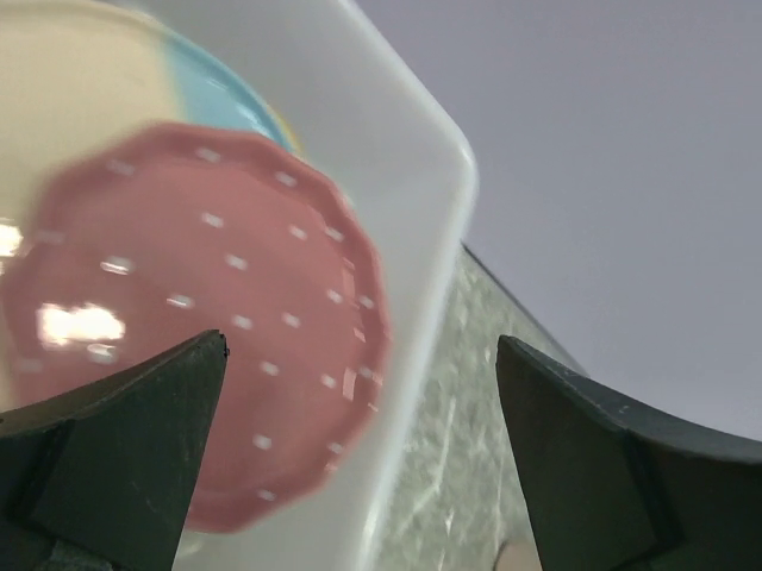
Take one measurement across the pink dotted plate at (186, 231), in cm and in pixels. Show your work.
Actual size ≈ 19.3 cm
Edge pixels: (43, 195), (361, 427)
Apparent size = √((361 − 43)² + (427 − 195)²) = 394 px
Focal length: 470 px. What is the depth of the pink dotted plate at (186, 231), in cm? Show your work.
Distance = focal length × actual size / apparent size = 470 × 19.3 / 394 = 23.0 cm
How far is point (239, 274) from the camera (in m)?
0.246
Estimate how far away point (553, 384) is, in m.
0.100
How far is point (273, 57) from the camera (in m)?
0.345
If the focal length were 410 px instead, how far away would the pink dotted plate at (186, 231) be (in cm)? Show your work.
Distance = focal length × actual size / apparent size = 410 × 19.3 / 394 = 20.1 cm
